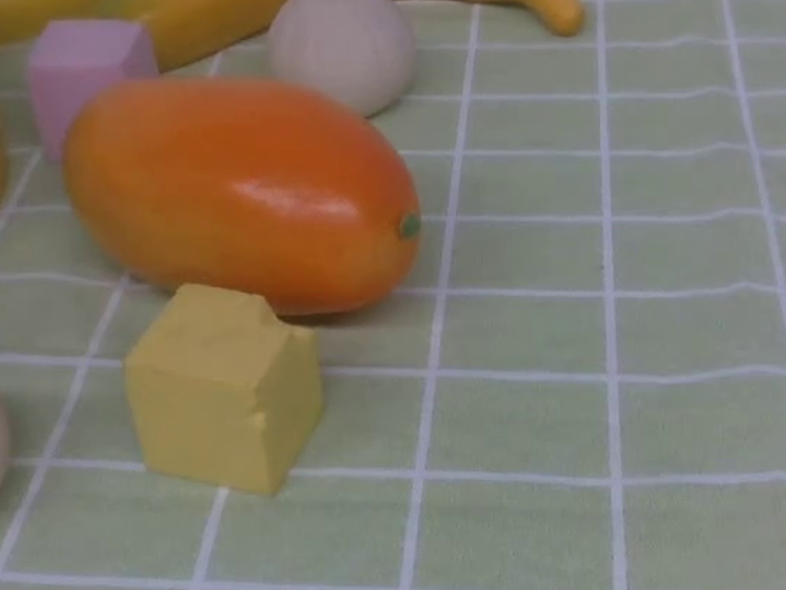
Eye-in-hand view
How much is the width of the yellow cube at x=225, y=370?
(1) 2.0 inches
(2) 0.5 inches
(3) 1.0 inches
1

Please report the distance between the lens and the yellow cube at x=225, y=370.
(1) 11.8 inches
(2) 7.4 inches
1

